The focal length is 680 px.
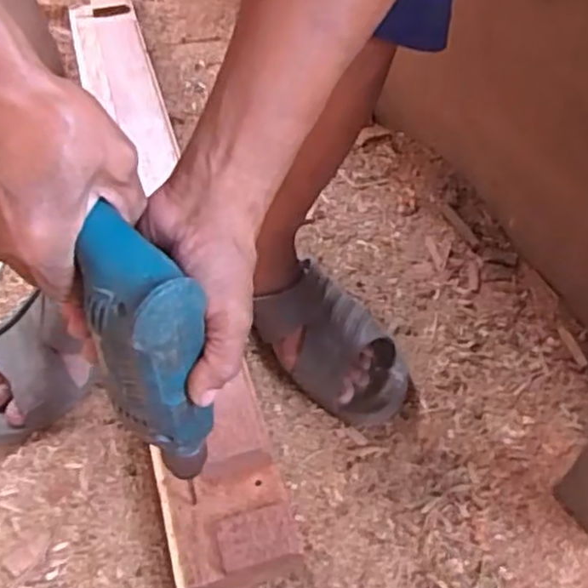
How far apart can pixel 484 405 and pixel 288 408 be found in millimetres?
198

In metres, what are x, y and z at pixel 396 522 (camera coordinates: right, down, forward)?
(0.090, 0.202, 0.599)

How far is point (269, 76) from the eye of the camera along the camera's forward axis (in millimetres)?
368

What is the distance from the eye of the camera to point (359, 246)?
2.731 ft

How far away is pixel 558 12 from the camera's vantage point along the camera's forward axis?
0.64 metres

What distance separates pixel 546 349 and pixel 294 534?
34.1 cm

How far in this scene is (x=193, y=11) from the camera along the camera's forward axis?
1.20 m

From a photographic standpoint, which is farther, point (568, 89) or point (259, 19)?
point (568, 89)

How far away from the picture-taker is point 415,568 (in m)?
0.57

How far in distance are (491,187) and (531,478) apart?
0.35 metres

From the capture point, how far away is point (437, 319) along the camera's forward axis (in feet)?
2.46

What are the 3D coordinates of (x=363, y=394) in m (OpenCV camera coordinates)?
(0.072, 0.103, 0.701)

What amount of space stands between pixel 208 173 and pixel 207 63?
0.77m

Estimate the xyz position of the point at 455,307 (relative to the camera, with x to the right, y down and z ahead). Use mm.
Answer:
(182, 15, 757)

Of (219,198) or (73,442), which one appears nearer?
(219,198)

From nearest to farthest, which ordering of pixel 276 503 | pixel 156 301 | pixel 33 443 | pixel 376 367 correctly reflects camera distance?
pixel 156 301 → pixel 276 503 → pixel 33 443 → pixel 376 367

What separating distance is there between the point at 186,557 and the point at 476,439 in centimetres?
29.1

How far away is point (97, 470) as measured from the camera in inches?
24.83

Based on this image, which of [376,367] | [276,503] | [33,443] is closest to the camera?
[276,503]

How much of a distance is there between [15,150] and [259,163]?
0.13m

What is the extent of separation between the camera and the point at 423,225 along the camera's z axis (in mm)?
833

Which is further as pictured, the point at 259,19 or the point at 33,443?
the point at 33,443

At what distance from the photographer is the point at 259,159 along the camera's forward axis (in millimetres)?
387
